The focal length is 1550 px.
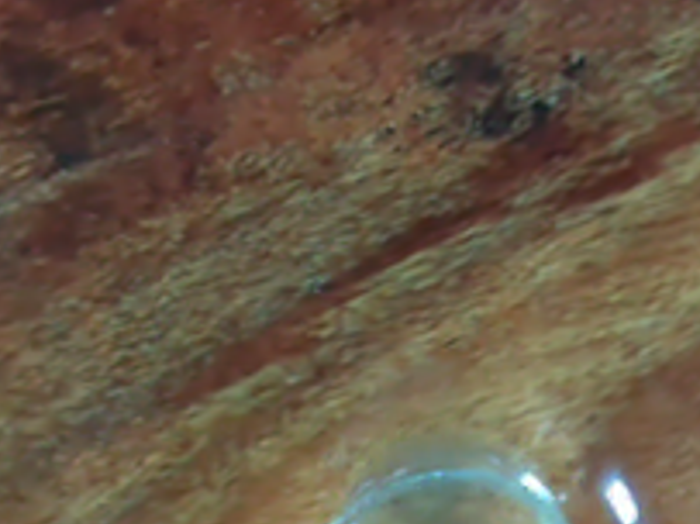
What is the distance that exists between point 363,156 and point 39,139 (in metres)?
0.113

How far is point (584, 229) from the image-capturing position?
1.792ft

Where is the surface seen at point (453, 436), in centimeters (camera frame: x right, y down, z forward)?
(3.7, 6.2, 55.0)

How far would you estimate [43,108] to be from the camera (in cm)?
55.0

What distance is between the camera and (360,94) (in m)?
0.547

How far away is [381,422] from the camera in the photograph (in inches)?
21.67

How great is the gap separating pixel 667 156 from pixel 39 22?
0.224 m

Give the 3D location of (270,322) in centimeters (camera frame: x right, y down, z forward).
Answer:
(-2.8, 2.1, 55.0)

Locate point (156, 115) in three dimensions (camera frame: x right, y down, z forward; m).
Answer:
(-0.067, -0.051, 0.549)

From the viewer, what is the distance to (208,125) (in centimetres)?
54.8

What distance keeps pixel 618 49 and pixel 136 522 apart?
238 millimetres

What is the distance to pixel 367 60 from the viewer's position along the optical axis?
0.546m

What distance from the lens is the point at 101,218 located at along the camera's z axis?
0.551m

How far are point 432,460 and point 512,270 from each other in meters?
0.073

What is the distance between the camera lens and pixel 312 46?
1.793 ft

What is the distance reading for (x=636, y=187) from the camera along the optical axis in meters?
0.545
